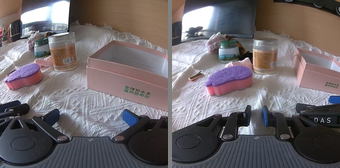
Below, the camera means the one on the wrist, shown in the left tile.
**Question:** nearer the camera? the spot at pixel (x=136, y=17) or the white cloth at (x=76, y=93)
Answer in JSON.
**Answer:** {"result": "white cloth at (x=76, y=93)"}

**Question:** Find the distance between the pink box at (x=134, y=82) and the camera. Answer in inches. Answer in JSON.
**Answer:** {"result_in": 5.5}

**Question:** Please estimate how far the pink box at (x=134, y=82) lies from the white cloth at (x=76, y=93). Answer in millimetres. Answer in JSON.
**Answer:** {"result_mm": 107}

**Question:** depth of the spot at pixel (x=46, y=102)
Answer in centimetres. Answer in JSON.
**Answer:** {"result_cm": 16.4}

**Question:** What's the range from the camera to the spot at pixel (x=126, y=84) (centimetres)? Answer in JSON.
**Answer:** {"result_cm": 14.9}

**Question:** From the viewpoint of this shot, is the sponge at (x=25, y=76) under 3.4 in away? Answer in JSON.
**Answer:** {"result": false}

